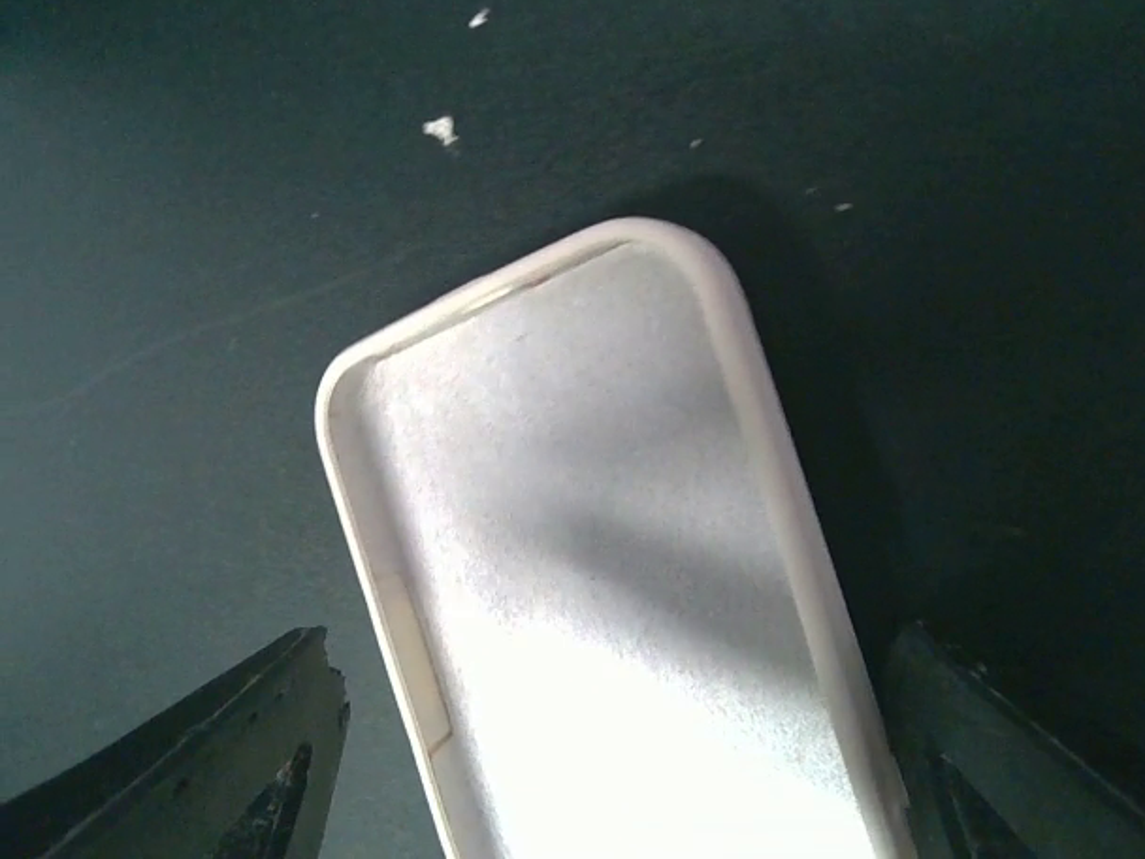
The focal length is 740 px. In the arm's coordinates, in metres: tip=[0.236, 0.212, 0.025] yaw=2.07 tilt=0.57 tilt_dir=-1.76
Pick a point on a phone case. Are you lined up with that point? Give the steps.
Phone case: pixel (603, 579)
Spot straight below the gripper: (663, 623)
Offset right in the picture ≈ -0.010 m
Offset up in the picture ≈ 0.005 m
Picture right, in the arm's axes = (cos(yaw), sin(yaw)) = (cos(2.07), sin(2.07)) = (-0.479, 0.878)
Picture up, in the arm's axes = (-sin(yaw), cos(yaw)) = (-0.878, -0.479)
Move = offset right × picture right + offset up × picture up = -0.010 × (-0.479, 0.878) + 0.005 × (-0.878, -0.479) = (0.000, -0.011) m
Target = tip + move = (0.236, 0.212) + (0.000, -0.011) = (0.236, 0.201) m
Length of the move = √(0.000² + (-0.011)²) = 0.011 m
Lined up (within 0.02 m)? 0.011 < 0.02, so yes
